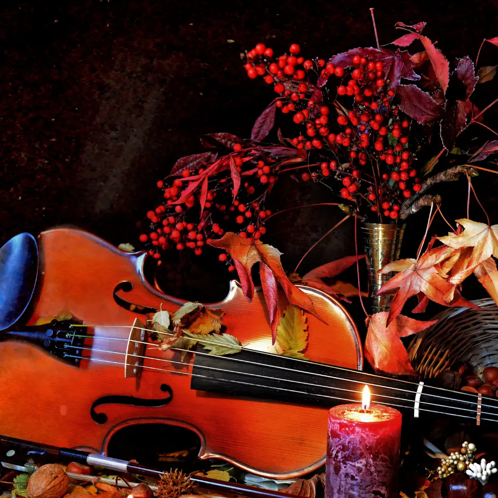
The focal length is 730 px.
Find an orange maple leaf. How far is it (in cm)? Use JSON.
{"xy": [266, 274], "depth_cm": 52.4}
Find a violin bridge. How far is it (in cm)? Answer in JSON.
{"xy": [135, 350], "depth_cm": 54.7}
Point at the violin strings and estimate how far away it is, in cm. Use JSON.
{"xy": [296, 360], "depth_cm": 51.7}
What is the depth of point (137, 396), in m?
0.546
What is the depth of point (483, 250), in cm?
46.9
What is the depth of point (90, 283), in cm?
57.8
